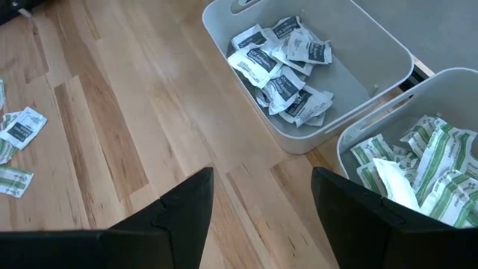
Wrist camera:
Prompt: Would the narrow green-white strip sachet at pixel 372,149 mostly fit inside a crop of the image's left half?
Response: no

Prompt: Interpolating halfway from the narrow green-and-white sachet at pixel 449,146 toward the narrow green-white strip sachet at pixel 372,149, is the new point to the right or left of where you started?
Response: left

